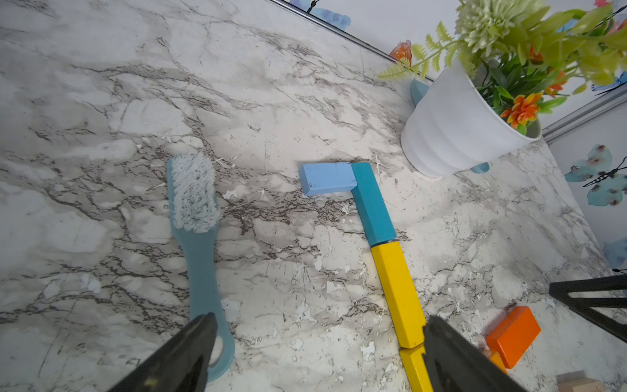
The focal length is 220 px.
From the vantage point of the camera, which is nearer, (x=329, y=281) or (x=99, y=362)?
(x=99, y=362)

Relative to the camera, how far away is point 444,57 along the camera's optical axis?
219 millimetres

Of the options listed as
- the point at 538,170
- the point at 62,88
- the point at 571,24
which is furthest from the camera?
the point at 538,170

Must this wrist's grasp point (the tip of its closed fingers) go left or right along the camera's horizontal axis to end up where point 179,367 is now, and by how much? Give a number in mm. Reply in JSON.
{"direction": "left", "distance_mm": 45}

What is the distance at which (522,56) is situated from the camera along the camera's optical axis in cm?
18.5

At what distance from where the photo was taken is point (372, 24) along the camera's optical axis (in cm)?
40.6

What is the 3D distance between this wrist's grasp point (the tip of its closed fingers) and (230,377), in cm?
10.9

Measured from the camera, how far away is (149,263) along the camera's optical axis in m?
0.161

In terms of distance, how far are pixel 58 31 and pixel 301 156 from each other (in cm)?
24.1

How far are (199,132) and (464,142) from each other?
0.284 metres

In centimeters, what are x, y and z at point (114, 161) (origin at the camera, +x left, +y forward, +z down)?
(16.2, 17.7, -2.9)

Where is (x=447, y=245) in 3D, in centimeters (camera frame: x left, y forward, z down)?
(-17.3, 29.0, 5.7)

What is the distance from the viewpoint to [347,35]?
1.308ft

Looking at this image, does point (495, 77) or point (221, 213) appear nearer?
point (221, 213)

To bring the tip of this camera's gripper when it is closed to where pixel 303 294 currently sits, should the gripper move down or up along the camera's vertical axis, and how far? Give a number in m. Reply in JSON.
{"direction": "down", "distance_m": 0.028}

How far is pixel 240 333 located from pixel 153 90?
222 mm

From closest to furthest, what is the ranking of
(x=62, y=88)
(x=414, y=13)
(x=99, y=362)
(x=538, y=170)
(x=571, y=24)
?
(x=99, y=362) < (x=62, y=88) < (x=571, y=24) < (x=414, y=13) < (x=538, y=170)

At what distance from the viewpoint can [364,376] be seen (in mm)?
190

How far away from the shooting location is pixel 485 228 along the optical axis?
33.6 cm

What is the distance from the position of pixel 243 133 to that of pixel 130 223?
0.405ft

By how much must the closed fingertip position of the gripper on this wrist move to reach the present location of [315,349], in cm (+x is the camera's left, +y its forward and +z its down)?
(0.1, 8.8, 6.6)

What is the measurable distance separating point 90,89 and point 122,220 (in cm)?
11.8

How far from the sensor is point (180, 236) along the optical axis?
16.9cm

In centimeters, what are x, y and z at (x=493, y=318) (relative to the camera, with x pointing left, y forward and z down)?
(-22.2, 27.5, 13.9)

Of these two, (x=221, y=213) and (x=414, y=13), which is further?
(x=414, y=13)

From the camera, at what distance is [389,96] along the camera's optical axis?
1.207 ft

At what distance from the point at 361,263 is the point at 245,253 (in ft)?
0.386
